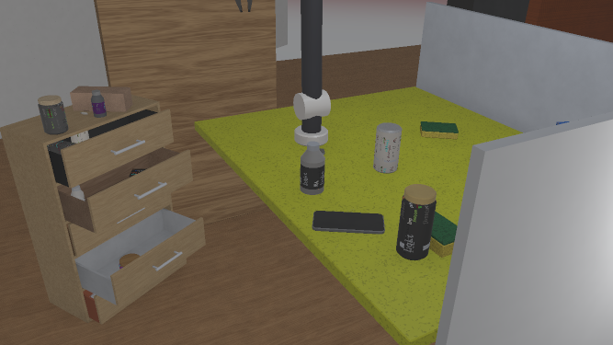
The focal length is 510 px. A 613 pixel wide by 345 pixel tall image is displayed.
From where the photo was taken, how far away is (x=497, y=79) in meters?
1.729

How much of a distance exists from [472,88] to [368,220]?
924 millimetres

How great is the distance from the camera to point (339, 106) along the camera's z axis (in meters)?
1.851

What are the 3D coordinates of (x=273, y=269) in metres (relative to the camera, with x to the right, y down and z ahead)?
(-0.160, 0.473, 2.500)

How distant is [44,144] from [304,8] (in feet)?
3.410

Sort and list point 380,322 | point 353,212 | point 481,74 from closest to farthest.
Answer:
point 380,322
point 353,212
point 481,74

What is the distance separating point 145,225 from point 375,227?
1.546m

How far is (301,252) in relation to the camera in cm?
262.8

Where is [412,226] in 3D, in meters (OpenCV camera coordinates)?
(0.205, 0.105, 0.982)

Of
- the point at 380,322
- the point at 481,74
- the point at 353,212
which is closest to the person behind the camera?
the point at 380,322

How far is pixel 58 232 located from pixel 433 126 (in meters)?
1.441

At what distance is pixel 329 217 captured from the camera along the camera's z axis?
1149 mm

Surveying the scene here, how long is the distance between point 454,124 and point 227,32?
1.299 meters

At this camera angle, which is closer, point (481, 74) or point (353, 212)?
point (353, 212)

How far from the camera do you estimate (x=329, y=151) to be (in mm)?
1495

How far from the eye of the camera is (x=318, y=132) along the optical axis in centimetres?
153.0

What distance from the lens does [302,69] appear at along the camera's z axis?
57.42 inches

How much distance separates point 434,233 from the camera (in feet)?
3.435

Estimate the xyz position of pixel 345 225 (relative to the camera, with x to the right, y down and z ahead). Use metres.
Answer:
(0.085, 0.117, 1.119)

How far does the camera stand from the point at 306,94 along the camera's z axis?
1.476m

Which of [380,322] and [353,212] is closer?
[380,322]

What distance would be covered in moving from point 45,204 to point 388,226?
1.413m
